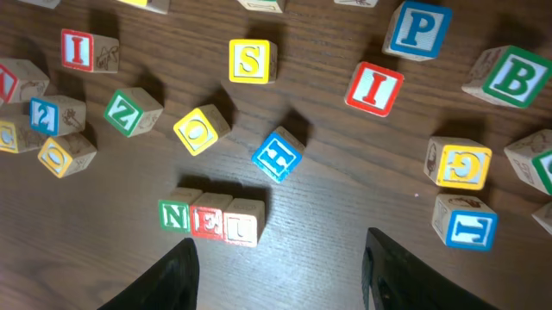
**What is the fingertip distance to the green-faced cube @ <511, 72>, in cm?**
18.6

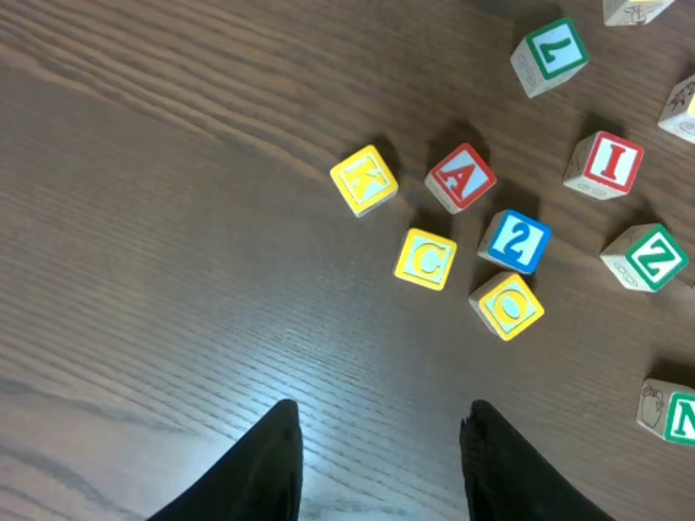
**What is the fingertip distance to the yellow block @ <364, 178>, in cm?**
19.4

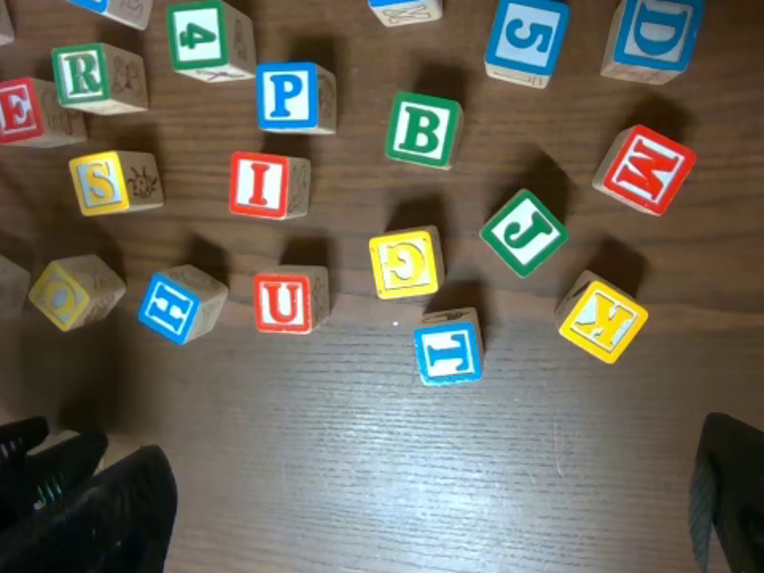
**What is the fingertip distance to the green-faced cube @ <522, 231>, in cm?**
16.1

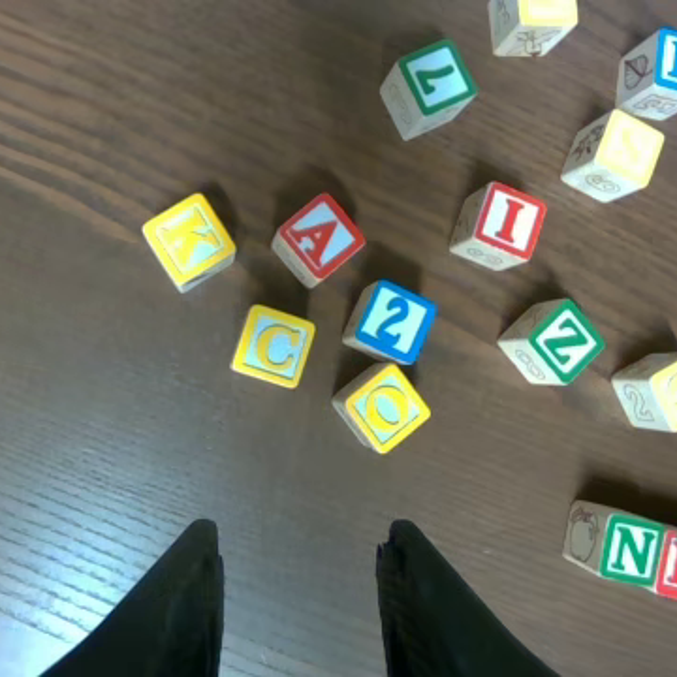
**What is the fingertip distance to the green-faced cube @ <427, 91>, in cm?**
24.3

